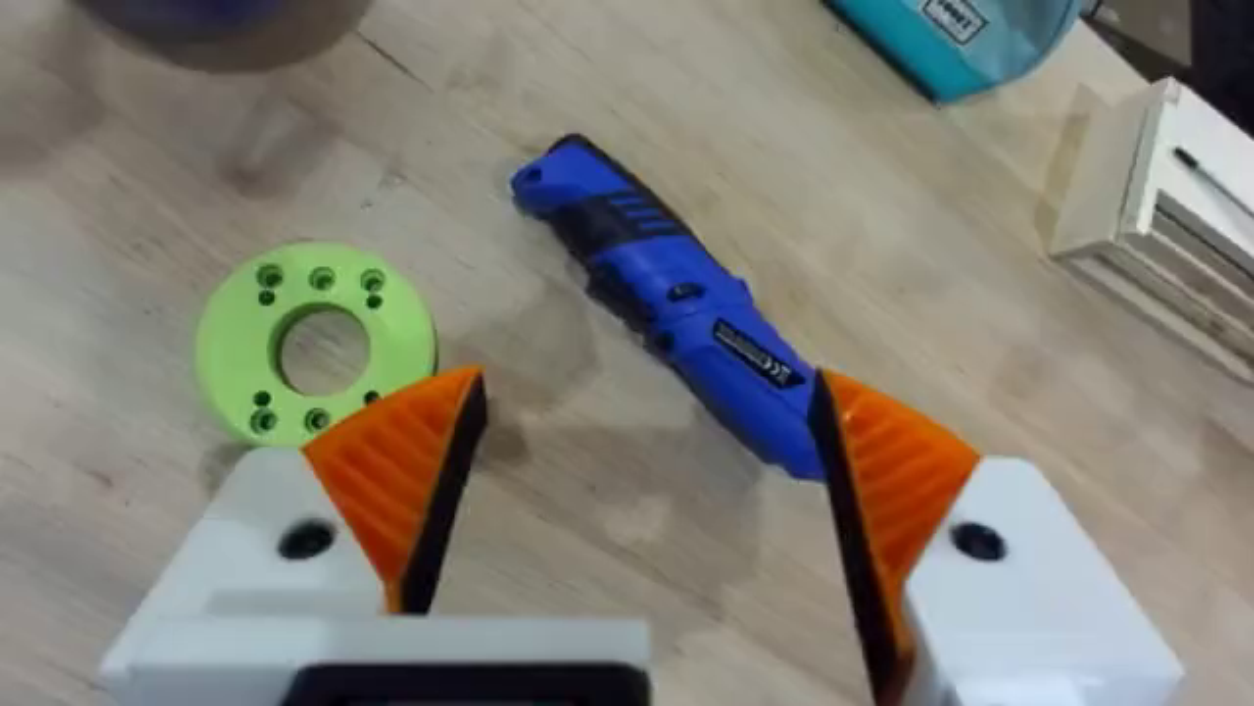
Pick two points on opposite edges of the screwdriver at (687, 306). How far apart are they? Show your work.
Physical span ≈ 5.0 cm
Edges: (647, 348), (725, 268)
Span in the image = √((725 - 647)² + (348 - 268)²) = 112 px
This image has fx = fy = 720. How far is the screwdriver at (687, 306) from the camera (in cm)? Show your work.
Depth = focal length · physical span / span in the image = 720 · 5.0 / 112 = 32.1 cm
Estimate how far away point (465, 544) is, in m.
0.314
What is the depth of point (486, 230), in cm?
33.0
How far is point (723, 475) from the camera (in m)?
0.356
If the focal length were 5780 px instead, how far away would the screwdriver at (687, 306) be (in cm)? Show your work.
Depth = focal length · physical span / span in the image = 5780 · 5.0 / 112 = 258.0 cm
